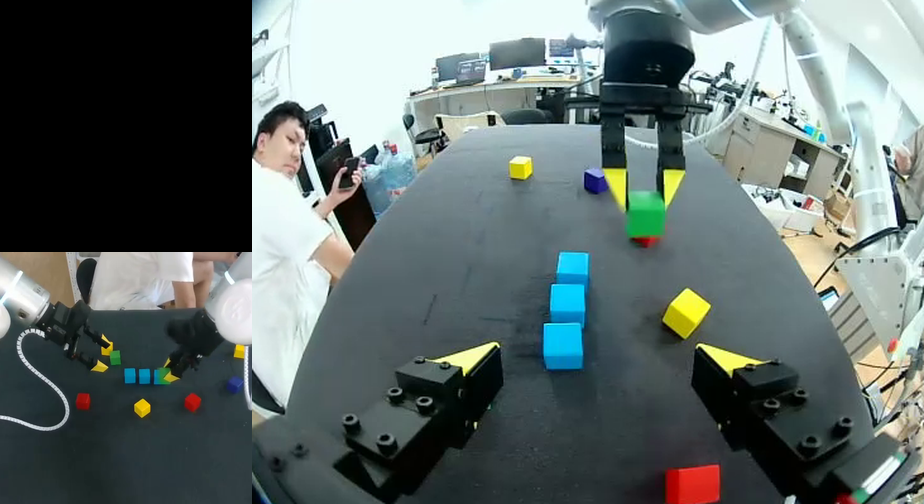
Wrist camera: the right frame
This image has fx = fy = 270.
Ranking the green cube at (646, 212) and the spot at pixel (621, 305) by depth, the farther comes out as the spot at pixel (621, 305).
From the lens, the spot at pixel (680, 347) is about 22.9 cm away.
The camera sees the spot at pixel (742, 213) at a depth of 40.9 cm.
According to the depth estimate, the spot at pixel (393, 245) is 31.2 cm from the camera.
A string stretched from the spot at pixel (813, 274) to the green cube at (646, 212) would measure 199.2 cm.
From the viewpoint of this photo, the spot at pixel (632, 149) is 57.8 cm away.
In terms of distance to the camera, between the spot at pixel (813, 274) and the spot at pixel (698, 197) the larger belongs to the spot at pixel (813, 274).
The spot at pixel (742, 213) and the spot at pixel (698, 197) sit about 8.7 cm from each other.
